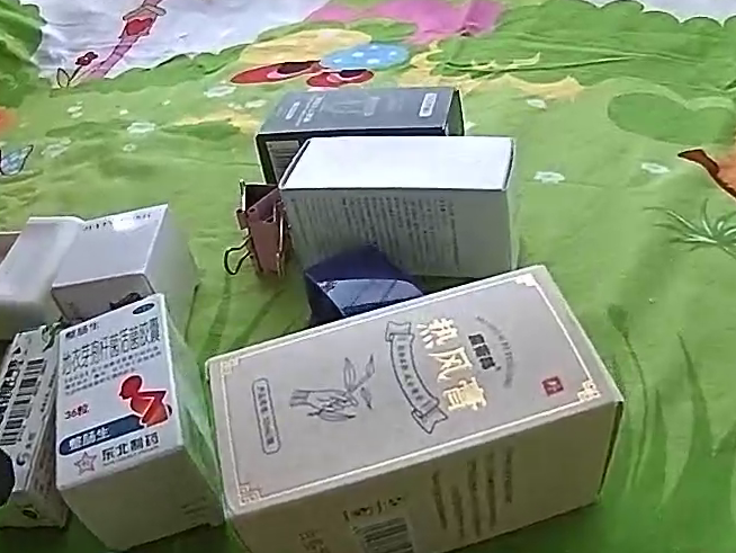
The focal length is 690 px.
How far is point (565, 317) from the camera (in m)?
0.173
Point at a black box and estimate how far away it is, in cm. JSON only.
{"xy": [304, 115], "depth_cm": 28.2}
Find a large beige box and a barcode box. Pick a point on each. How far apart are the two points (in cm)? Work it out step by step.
Large beige box: at (448, 420), depth ≈ 15.9 cm
Barcode box: at (17, 420), depth ≈ 20.7 cm
Offset across the image ≈ 14.3 cm
Depth offset = 20.7 - 15.9 = 4.8 cm
Total distance = √(offset across the image² + depth offset²) = √(14.3² + 4.8²) = 15.1 cm
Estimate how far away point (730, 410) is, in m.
0.209
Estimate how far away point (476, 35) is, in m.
0.404
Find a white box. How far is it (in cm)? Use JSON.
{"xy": [135, 440], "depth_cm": 17.8}
